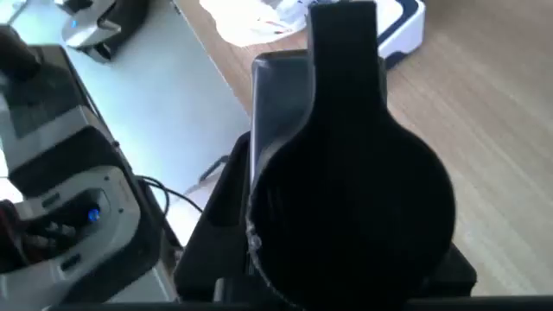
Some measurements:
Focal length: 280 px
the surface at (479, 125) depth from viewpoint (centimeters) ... 31.9
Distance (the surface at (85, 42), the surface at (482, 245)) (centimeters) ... 202.4
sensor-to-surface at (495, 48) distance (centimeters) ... 34.5
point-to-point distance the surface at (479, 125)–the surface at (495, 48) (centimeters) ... 10.9
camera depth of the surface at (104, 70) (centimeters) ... 181.9
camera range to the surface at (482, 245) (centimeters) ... 28.0
